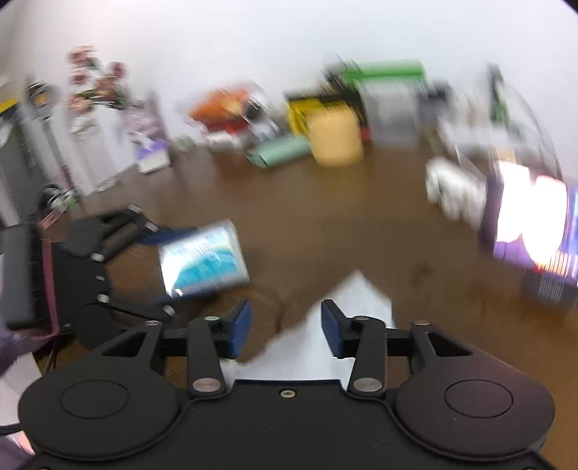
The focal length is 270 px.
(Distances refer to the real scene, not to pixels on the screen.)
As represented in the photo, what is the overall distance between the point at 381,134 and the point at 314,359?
1.506 feet

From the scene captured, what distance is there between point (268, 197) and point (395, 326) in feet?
0.947

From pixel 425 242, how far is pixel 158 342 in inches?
10.02

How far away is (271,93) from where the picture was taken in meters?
0.725

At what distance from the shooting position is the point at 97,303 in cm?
19.2

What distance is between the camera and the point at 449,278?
0.211 m

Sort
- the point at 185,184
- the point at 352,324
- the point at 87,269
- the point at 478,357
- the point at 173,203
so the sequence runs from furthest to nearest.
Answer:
the point at 185,184 → the point at 173,203 → the point at 87,269 → the point at 352,324 → the point at 478,357

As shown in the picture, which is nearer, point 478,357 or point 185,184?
point 478,357

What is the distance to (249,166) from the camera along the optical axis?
0.574 m

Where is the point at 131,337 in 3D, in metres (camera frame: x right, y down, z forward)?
(-0.054, 0.035, 0.079)

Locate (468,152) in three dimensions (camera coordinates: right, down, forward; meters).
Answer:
(0.312, -0.146, 0.394)

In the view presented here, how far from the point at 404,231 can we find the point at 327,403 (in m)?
0.259

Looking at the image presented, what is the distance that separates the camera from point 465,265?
217 mm

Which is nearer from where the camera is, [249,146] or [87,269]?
[87,269]

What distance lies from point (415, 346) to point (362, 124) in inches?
21.63

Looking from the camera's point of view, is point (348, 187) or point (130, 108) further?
point (130, 108)

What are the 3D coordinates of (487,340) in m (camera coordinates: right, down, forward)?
(0.145, 0.076, 0.152)

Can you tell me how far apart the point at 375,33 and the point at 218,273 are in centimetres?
63.1

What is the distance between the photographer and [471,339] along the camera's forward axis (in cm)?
15.9

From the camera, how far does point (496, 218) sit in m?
0.183

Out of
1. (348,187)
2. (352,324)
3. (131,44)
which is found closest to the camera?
(352,324)

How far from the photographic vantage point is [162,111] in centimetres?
93.6

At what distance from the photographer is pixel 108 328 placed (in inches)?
7.38
